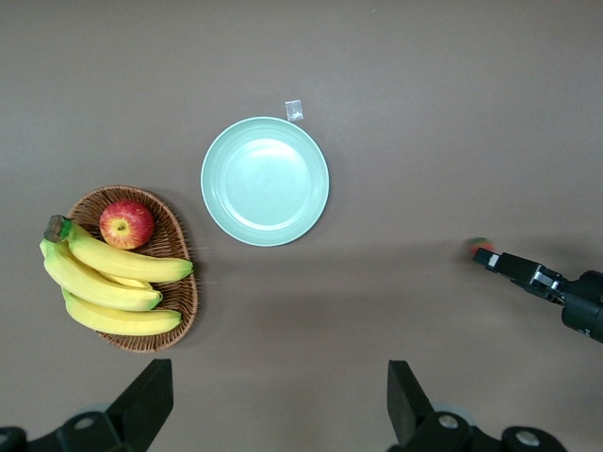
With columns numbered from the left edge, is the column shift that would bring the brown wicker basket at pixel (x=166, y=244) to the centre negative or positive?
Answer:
Positive.
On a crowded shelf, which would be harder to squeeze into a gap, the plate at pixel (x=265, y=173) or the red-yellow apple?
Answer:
The plate.
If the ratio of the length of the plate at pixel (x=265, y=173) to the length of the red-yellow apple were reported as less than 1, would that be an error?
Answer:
Yes.
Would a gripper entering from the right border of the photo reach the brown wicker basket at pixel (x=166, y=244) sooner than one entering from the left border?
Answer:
No.
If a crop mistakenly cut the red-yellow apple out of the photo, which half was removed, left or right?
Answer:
Left.
